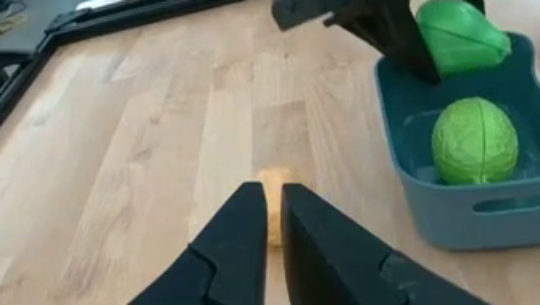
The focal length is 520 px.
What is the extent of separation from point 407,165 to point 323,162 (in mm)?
64

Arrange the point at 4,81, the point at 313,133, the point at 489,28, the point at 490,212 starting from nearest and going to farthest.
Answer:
the point at 490,212
the point at 489,28
the point at 313,133
the point at 4,81

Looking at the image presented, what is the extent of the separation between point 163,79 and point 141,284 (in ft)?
0.948

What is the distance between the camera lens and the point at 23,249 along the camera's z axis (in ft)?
1.304

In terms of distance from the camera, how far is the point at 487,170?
0.308 metres

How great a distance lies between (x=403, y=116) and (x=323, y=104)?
0.305 feet

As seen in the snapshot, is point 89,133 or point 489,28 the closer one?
point 489,28

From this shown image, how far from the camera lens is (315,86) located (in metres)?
0.487

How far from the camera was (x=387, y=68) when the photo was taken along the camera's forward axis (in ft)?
1.192

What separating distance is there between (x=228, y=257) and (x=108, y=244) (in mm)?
332

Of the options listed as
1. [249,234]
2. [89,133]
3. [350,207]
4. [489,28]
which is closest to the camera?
[249,234]

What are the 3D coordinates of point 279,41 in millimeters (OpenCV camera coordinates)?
(10, -124, 579)

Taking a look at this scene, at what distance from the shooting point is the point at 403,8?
12.07 inches

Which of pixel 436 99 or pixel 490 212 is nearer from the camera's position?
pixel 490 212

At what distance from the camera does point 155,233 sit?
1.244 ft

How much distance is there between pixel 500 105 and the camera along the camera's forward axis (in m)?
0.378

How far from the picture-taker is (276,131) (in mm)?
445

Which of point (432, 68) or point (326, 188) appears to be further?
point (326, 188)

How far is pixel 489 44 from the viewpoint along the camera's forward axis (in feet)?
1.058

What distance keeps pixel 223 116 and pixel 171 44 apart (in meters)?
0.212

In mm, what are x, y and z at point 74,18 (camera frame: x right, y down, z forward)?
(-299, -205, 766)

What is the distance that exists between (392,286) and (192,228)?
31.9cm

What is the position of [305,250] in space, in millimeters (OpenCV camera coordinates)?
(5, 16, 86)
